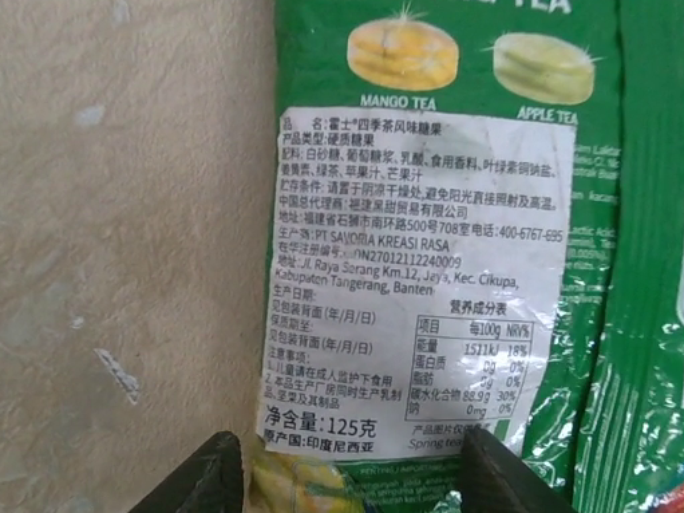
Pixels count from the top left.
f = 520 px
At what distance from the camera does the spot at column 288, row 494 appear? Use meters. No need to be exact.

Looks like 0.09m.

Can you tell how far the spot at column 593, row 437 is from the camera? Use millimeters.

The depth is 89mm.

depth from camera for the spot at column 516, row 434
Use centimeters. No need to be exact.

Looks like 9cm.

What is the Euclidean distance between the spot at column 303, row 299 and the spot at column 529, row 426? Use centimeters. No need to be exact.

Straight line: 4cm.

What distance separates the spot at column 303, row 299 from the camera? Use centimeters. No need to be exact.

About 8cm from the camera.

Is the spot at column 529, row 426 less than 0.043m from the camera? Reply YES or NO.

NO

